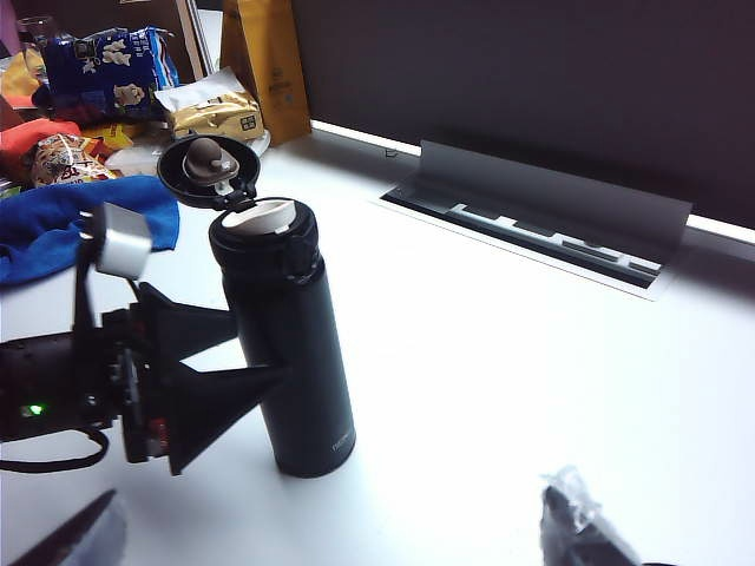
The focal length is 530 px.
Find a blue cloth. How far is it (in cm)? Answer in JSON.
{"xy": [71, 230], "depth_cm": 71.7}
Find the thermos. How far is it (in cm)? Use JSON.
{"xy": [301, 354], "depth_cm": 33.2}
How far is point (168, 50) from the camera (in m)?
0.929
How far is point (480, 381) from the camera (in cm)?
46.2
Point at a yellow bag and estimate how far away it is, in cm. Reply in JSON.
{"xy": [266, 71], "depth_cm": 89.7}
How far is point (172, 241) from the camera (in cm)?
70.1
